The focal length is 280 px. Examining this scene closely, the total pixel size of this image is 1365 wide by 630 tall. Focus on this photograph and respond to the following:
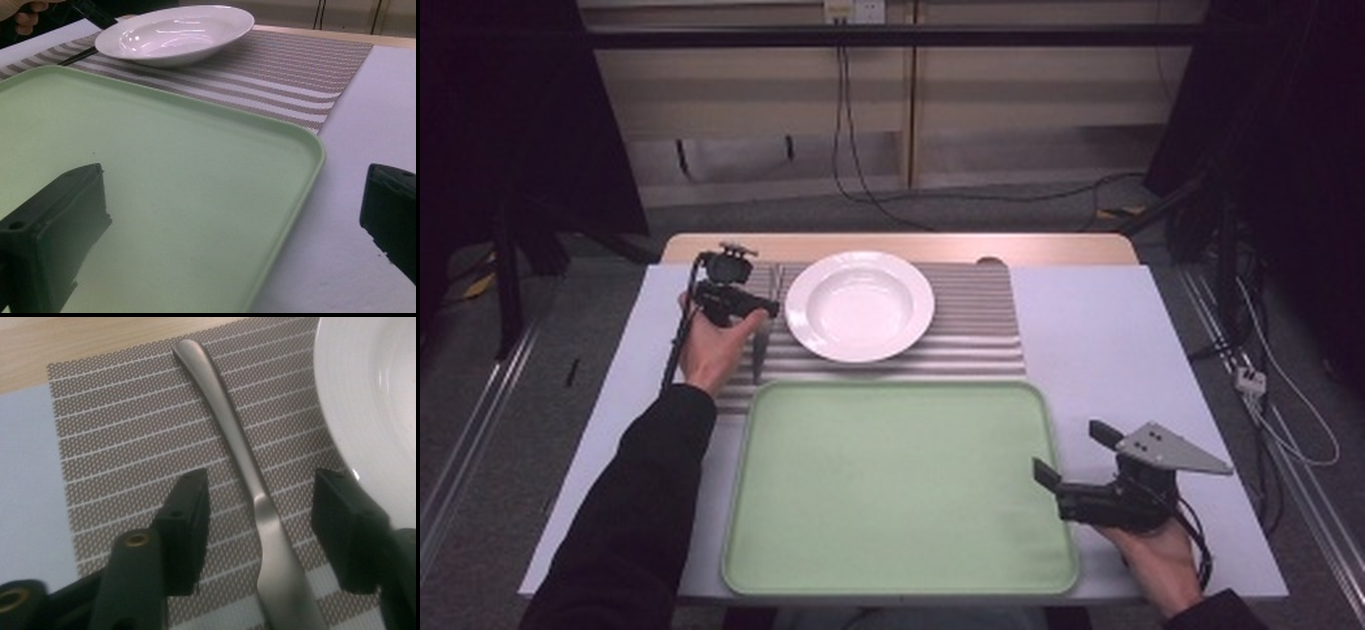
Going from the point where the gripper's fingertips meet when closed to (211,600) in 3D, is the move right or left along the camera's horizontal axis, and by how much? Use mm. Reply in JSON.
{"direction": "left", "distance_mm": 19}

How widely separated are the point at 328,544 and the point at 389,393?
0.094 m

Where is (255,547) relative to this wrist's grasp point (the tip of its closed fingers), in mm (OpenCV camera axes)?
(1, 25, 11)

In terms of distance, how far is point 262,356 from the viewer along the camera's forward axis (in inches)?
6.42

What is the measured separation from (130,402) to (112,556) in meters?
0.108

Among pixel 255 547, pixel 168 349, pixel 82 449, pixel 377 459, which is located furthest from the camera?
pixel 168 349

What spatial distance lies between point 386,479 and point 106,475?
0.404 ft

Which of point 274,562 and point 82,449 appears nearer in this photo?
point 274,562

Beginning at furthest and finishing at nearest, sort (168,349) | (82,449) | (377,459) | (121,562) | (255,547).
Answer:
(168,349) > (82,449) > (255,547) > (377,459) > (121,562)

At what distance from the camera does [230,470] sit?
139mm

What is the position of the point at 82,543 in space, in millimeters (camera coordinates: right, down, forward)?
(-55, 31, 129)

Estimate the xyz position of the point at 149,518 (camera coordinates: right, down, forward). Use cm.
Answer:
(-2.7, 2.1, 13.2)

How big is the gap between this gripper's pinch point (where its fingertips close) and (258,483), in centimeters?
2.1

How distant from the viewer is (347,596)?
112 mm

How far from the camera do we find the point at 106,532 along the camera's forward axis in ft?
0.429

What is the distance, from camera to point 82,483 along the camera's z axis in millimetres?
141

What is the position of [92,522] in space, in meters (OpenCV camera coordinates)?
(-0.052, 0.022, 0.133)

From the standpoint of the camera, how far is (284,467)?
0.451 ft

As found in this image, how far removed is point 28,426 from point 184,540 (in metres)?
0.124

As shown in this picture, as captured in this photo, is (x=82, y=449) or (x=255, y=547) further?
(x=82, y=449)

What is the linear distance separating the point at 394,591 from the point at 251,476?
0.263 ft

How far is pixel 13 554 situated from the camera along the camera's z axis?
129 millimetres

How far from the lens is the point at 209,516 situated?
12.7 centimetres

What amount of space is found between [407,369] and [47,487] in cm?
19.1

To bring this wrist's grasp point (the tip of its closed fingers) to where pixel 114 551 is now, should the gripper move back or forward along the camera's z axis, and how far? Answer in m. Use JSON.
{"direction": "back", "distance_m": 0.043}

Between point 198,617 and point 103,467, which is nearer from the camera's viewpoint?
point 198,617

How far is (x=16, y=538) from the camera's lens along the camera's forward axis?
0.132 metres
